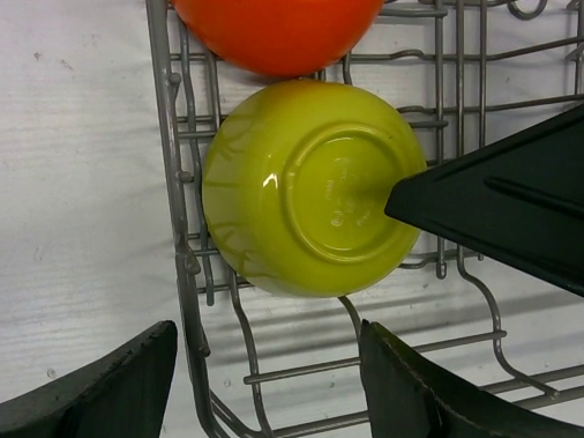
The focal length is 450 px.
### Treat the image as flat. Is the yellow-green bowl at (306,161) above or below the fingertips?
above

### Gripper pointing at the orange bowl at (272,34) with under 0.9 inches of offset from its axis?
no

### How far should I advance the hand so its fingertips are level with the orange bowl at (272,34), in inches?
approx. 4.9 inches

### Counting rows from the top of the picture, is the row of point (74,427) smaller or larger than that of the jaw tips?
larger

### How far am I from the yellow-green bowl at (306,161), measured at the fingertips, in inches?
approx. 3.2 inches

